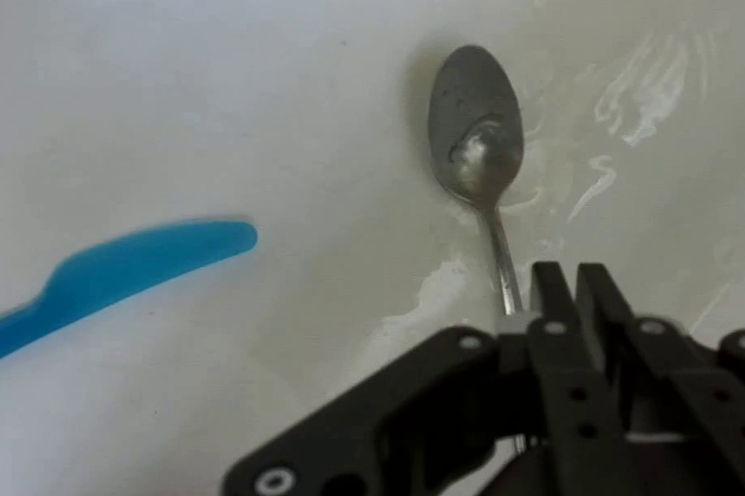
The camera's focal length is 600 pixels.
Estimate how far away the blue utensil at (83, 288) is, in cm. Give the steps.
Real span ~ 2.3 cm
Opposite edges: (69, 257), (94, 312)
Span in pixels = sqrt((94 - 69)**2 + (312 - 257)**2) = 60 px
Distance = focal length * real span / span in pixels = 600 * 2.3 / 60 = 23.0 cm
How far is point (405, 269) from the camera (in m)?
0.256
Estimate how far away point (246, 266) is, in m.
0.240
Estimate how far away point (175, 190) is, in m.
0.231
